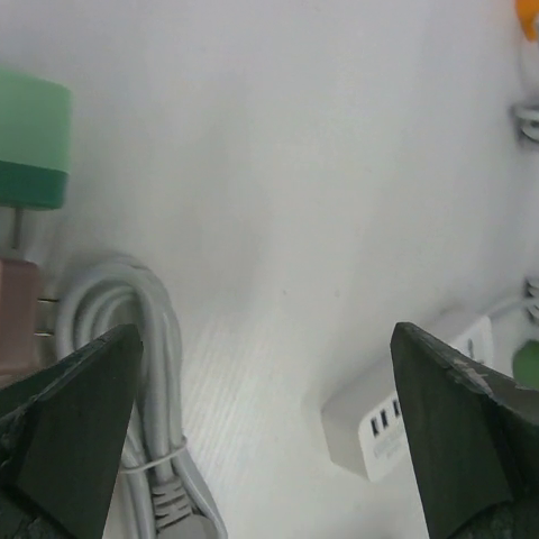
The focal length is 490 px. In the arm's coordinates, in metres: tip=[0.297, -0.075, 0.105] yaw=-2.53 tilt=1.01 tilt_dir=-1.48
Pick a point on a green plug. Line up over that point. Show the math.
Green plug: at (0, 157)
Spot straight below the gripper: (157, 307)
Offset right in the image ≈ -0.060 m
Offset up in the image ≈ 0.058 m
Image right, in the arm's axes = (cos(yaw), sin(yaw)) = (cos(-2.53), sin(-2.53)) = (-0.819, -0.574)
Image up, in the arm's axes = (-sin(yaw), cos(yaw)) = (0.574, -0.819)
Move = offset right × image right + offset up × image up = -0.060 × (-0.819, -0.574) + 0.058 × (0.574, -0.819) = (0.082, -0.013) m
New position = tip + move = (0.297, -0.075) + (0.082, -0.013) = (0.379, -0.088) m
Length of the move = √(0.082² + (-0.013)²) = 0.083 m
Lined up already (within 0.02 m)? 0.083 ≥ 0.02, so no
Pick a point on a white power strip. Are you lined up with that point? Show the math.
White power strip: at (364, 429)
Spot straight below the gripper: (157, 307)
Offset right in the image ≈ 0.127 m
Offset up in the image ≈ -0.084 m
Image right, in the arm's axes = (cos(yaw), sin(yaw)) = (cos(-2.53), sin(-2.53)) = (-0.819, -0.574)
Image up, in the arm's axes = (-sin(yaw), cos(yaw)) = (0.574, -0.819)
Move = offset right × image right + offset up × image up = 0.127 × (-0.819, -0.574) + (-0.084) × (0.574, -0.819) = (-0.152, -0.004) m
New position = tip + move = (0.297, -0.075) + (-0.152, -0.004) = (0.145, -0.079) m
Length of the move = √((-0.152)² + (-0.004)²) = 0.152 m
Lined up (within 0.02 m)? 0.152 ≥ 0.02, so no
